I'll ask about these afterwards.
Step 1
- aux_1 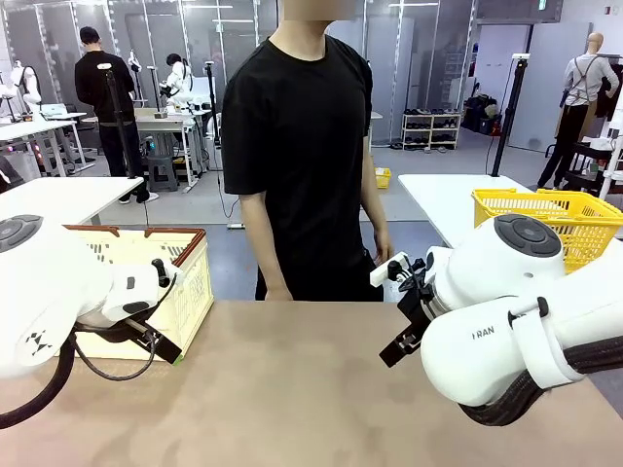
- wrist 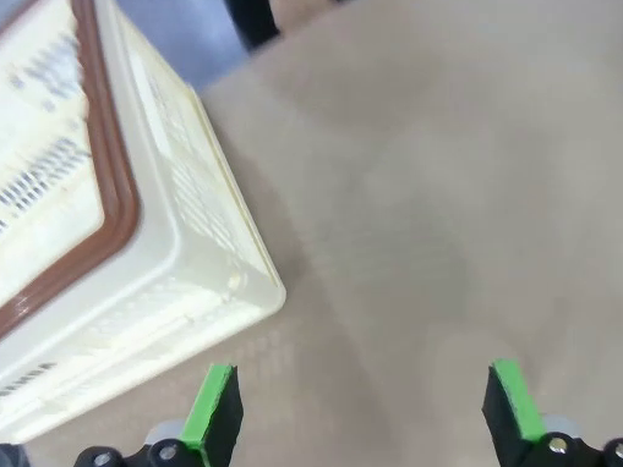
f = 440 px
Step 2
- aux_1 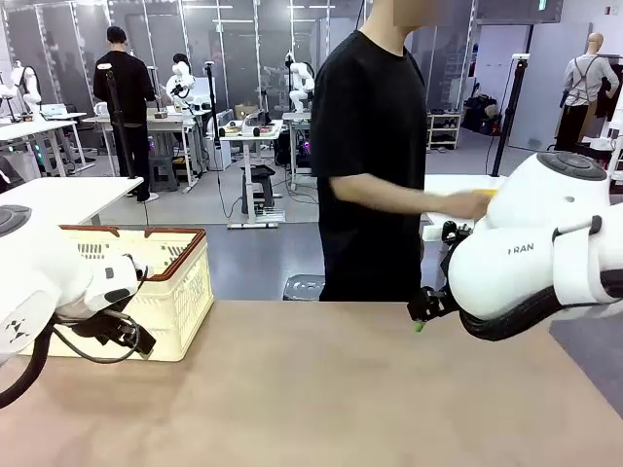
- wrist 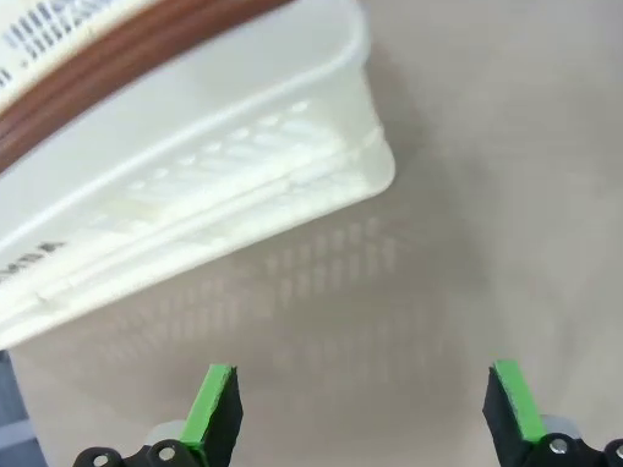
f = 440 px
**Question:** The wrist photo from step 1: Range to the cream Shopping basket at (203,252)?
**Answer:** 23.8 cm.

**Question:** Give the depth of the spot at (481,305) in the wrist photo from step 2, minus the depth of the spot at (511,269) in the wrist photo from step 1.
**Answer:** -7.3 cm.

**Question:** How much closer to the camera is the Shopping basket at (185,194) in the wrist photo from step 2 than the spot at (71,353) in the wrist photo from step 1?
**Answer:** 8.1 cm.

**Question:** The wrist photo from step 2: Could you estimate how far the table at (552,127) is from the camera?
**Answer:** 24.8 cm.

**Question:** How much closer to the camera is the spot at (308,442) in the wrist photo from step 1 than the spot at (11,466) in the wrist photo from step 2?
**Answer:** 101.6 cm.

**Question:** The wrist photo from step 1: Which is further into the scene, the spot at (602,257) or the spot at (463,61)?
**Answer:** The spot at (463,61).

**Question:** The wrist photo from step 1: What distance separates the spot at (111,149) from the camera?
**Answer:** 18.7 cm.

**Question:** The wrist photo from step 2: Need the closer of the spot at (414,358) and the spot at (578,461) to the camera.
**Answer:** The spot at (578,461).

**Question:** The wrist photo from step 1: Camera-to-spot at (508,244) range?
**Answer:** 32.6 cm.

